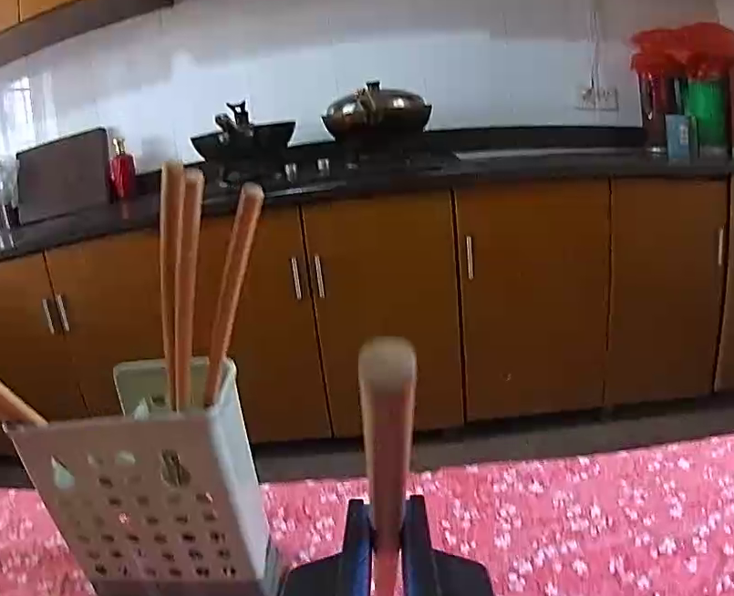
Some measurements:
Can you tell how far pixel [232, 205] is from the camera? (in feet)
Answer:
roughly 4.6 ft
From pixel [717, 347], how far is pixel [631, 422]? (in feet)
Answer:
roughly 1.2 ft
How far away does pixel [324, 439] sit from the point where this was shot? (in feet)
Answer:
roughly 5.5 ft
